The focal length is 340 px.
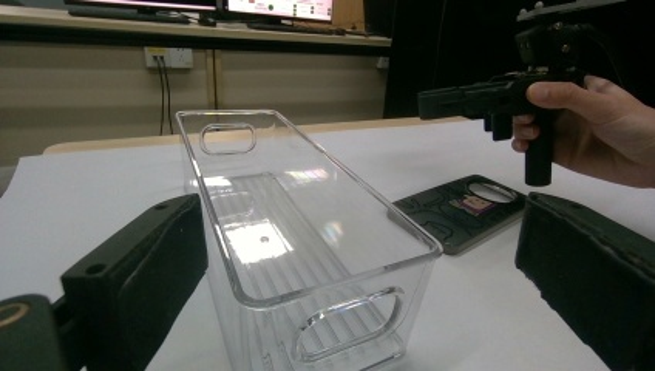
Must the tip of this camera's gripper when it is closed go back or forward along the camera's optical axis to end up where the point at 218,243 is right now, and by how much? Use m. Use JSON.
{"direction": "forward", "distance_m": 0.031}

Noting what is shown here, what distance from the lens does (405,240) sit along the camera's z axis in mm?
184

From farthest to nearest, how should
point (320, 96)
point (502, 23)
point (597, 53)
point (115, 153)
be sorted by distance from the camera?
point (320, 96) > point (502, 23) > point (597, 53) > point (115, 153)

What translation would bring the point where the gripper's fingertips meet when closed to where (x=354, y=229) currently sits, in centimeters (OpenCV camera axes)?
(0.9, 2.3, 12.2)

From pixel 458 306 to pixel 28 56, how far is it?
1481mm

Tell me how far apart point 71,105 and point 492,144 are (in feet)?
4.60

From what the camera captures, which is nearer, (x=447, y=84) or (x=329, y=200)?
(x=329, y=200)

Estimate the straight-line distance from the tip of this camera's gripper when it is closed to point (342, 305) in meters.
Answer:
0.05

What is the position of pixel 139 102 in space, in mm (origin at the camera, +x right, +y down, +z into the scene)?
(-757, -334, 1343)

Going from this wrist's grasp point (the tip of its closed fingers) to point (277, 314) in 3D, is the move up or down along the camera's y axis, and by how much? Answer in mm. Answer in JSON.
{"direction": "down", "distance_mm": 42}

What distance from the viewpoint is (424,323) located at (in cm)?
21.3

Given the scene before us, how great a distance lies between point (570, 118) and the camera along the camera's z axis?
0.32 m

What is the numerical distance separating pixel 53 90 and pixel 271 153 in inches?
49.38

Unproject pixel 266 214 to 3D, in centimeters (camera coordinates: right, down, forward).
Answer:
(-5.6, 2.6, 30.8)

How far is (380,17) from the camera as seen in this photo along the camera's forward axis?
226.9cm

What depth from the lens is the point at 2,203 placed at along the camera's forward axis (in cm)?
29.2

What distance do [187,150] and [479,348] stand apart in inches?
9.00

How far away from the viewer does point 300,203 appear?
0.32 meters

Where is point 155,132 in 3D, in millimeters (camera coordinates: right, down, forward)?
(-735, -228, 1422)

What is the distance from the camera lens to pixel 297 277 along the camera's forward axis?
240mm

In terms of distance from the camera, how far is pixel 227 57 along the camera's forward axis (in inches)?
58.60

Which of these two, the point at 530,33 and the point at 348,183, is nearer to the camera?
the point at 348,183

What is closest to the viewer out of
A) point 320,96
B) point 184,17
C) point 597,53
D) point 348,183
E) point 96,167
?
point 348,183

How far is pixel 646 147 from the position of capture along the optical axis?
272 millimetres

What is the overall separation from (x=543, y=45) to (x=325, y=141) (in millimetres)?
288

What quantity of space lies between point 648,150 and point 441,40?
4.536 feet
